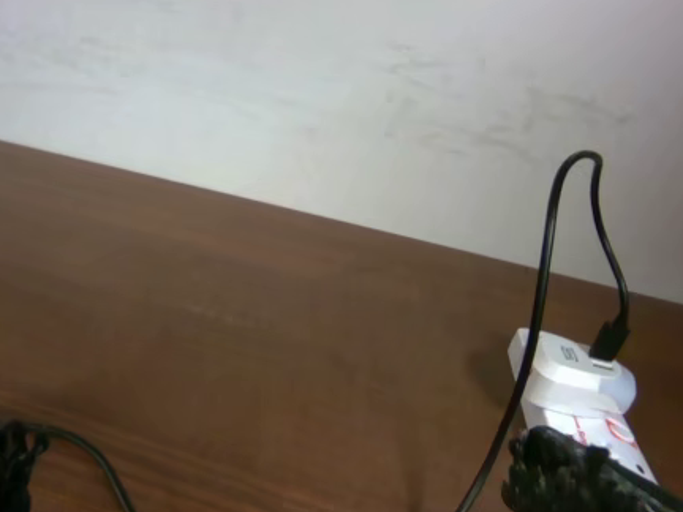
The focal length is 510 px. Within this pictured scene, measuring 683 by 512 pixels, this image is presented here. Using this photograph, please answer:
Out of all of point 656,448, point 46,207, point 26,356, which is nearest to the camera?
point 26,356

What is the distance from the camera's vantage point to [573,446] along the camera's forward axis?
86 millimetres

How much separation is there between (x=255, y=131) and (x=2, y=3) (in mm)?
330

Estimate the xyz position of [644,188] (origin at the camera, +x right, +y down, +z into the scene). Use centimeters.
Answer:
(31.7, -7.1, 58.3)

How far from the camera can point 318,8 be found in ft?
1.742

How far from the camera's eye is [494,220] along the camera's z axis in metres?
0.614

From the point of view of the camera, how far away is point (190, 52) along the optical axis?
0.561 meters

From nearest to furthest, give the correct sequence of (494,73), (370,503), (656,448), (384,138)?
(370,503)
(656,448)
(494,73)
(384,138)

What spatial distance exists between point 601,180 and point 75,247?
0.543 meters

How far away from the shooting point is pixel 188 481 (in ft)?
0.897

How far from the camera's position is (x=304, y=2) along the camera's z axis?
1.735 feet

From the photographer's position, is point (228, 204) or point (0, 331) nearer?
point (0, 331)

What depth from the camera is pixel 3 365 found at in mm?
307

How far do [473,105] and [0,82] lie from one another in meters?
0.564

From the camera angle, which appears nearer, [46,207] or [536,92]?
[46,207]

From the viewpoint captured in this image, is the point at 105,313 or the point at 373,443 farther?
the point at 105,313

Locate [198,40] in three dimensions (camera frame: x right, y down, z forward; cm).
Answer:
(-15.9, -24.0, 55.4)

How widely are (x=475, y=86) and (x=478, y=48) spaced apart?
0.037m

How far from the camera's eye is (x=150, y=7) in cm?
54.2

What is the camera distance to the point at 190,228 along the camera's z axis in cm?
53.2

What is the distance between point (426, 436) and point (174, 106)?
45.8 cm

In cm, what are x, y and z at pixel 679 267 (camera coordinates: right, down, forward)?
(37.4, 1.3, 62.0)

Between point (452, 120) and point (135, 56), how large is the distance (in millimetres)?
366
